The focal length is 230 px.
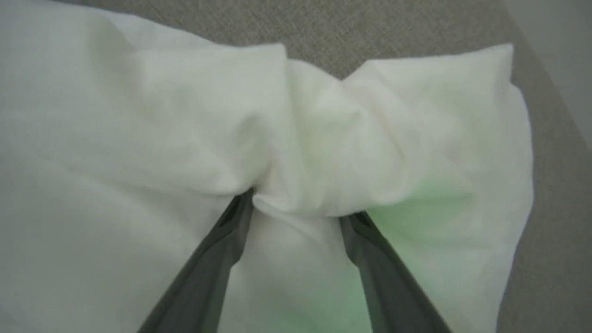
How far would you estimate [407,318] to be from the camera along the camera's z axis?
2.21 inches
